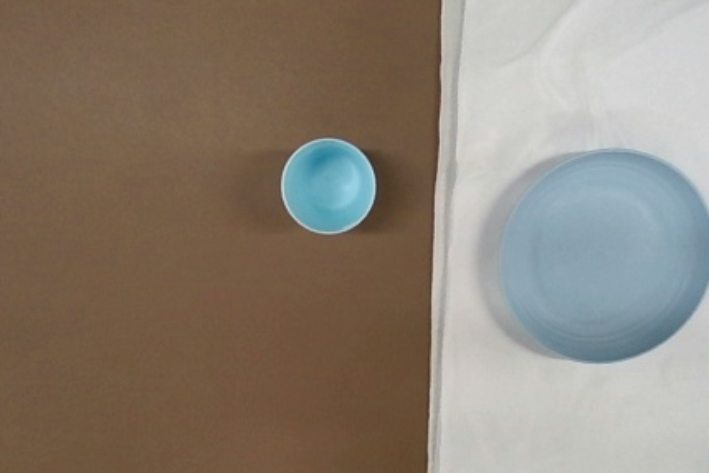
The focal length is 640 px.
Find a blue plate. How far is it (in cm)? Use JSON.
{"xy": [610, 237], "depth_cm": 59.8}
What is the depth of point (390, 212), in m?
0.602
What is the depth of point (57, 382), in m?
0.634
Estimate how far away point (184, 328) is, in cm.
62.4
